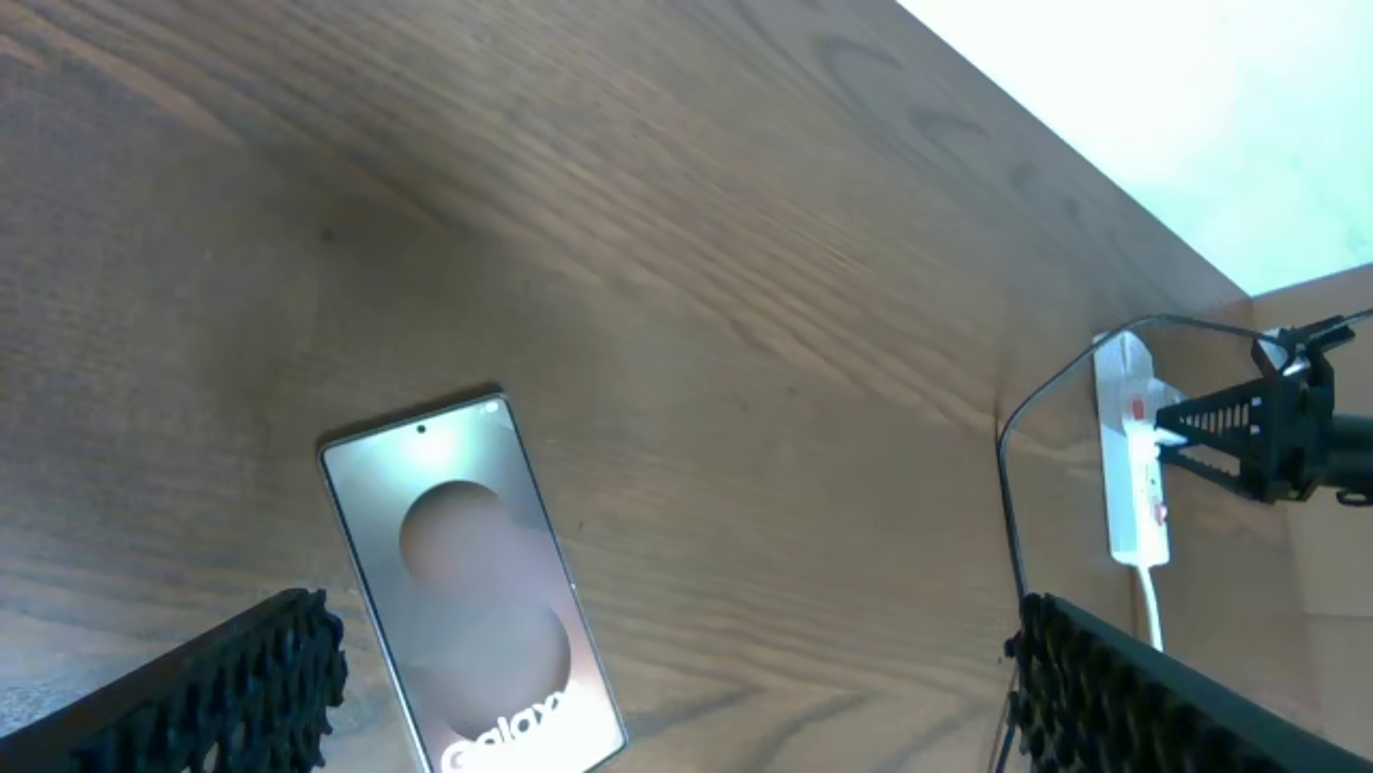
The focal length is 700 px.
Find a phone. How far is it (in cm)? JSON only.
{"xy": [468, 589], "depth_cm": 27.8}
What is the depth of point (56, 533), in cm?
21.6
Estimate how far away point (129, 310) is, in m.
0.239
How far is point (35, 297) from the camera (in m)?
0.225
